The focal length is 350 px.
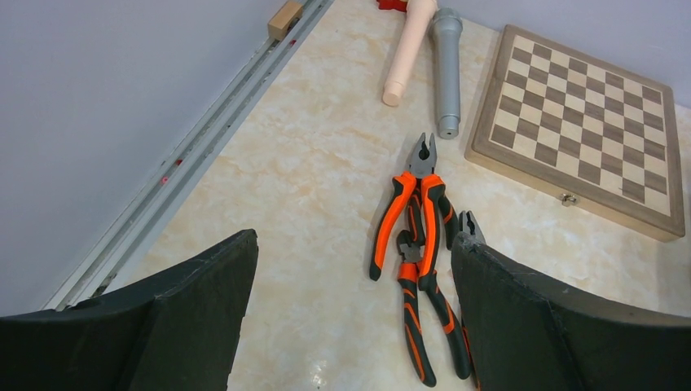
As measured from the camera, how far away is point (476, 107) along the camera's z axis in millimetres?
519

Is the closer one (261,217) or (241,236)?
(241,236)

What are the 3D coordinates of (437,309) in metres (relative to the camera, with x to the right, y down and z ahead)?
(0.090, 0.118, 0.364)

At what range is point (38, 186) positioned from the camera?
1.017 ft

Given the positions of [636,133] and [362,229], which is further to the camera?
[636,133]

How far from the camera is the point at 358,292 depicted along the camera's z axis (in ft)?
1.225

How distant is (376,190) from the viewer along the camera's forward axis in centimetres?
43.3

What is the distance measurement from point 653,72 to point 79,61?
78.5 centimetres

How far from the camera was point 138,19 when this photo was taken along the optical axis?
1.101 feet

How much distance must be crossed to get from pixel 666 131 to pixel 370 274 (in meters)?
0.507

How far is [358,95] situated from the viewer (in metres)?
0.498

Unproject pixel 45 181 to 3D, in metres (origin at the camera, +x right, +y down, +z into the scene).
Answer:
(-0.276, -0.013, 0.314)

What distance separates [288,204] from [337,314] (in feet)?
0.441

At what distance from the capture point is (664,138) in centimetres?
51.3

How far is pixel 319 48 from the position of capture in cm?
53.0

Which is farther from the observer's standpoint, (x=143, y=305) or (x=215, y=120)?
(x=215, y=120)

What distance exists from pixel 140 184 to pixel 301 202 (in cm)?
20.7

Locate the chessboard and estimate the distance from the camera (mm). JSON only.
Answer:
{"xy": [583, 122], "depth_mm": 504}
